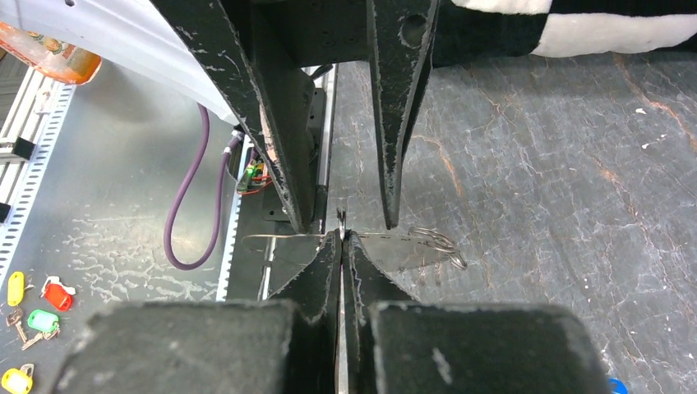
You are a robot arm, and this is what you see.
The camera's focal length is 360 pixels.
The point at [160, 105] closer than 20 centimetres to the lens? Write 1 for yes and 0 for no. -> 0
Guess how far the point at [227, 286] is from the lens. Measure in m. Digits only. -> 0.442
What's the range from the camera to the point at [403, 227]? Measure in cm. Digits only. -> 42.9
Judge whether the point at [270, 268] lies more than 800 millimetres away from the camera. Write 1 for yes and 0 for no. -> 0
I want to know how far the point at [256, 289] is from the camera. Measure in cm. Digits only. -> 43.2
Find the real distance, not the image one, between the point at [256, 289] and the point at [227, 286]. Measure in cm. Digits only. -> 4.0
